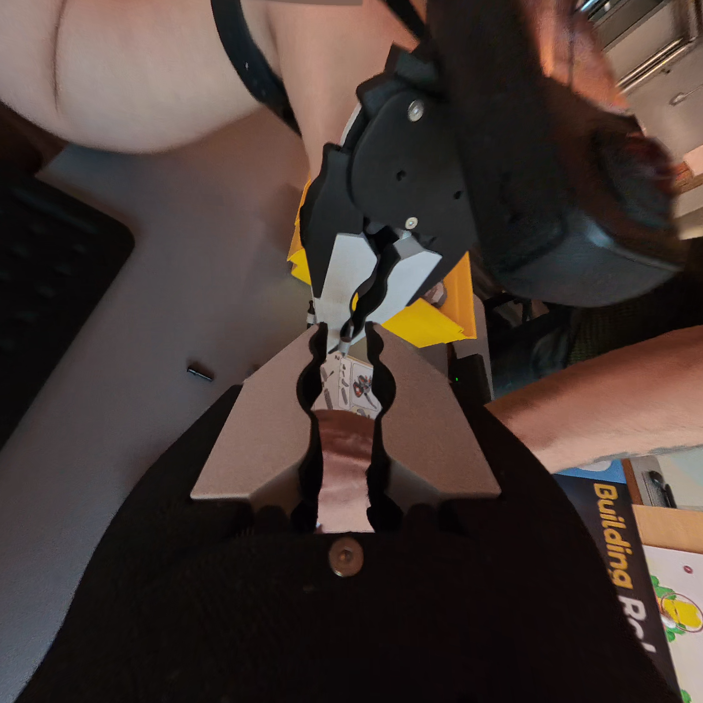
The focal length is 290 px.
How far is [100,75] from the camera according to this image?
194 mm

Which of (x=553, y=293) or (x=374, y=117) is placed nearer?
(x=553, y=293)

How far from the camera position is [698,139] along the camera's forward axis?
4.175 m

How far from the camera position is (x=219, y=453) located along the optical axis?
7.2 cm

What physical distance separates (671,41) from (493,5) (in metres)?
8.331

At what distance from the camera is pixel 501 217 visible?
0.064 meters

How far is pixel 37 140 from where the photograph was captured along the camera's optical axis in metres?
0.261

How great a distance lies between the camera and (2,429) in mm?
182

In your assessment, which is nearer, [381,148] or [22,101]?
[381,148]

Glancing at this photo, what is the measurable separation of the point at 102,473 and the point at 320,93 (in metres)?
0.278

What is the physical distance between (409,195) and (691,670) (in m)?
0.493

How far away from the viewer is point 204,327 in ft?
0.960

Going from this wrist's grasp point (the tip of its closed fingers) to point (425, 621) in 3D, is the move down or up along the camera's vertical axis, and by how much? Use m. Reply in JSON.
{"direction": "down", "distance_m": 0.053}

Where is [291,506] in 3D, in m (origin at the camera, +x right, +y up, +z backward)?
(-0.015, -0.039, -0.075)

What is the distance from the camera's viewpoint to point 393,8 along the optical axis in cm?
102.4

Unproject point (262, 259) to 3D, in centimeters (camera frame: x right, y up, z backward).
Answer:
(-10.9, 11.2, -36.1)

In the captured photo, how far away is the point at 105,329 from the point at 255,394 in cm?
23.0

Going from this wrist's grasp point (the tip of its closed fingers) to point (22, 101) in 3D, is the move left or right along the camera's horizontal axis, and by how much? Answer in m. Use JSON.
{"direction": "left", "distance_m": 0.235}

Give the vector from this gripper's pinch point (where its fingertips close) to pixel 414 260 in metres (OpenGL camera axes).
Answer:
(0.036, 0.036, -0.007)

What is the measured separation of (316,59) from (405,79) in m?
0.064

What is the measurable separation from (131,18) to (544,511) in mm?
312

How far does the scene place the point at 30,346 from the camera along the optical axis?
19.7cm

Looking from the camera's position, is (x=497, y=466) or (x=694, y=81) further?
(x=694, y=81)

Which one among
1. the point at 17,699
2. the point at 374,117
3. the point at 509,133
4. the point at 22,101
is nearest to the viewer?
the point at 17,699

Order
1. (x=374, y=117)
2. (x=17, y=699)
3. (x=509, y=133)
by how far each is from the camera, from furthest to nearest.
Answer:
(x=374, y=117) > (x=509, y=133) > (x=17, y=699)

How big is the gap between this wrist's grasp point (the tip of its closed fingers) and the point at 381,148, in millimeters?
77

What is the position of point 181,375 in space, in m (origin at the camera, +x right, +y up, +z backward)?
(-0.155, -0.021, -0.268)
